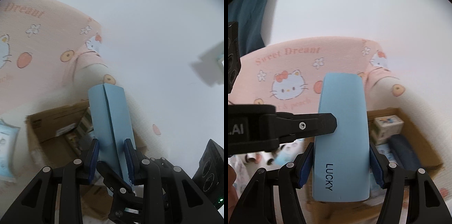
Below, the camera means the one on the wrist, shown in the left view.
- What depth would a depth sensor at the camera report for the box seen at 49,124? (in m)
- Approx. 0.251 m.
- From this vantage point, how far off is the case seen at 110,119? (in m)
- Approx. 0.121 m.
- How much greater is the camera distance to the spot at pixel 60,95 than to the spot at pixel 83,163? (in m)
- Approx. 0.401 m.
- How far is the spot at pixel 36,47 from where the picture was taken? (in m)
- Approx. 0.282 m.
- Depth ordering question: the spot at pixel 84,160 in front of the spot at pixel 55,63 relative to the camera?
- Yes.
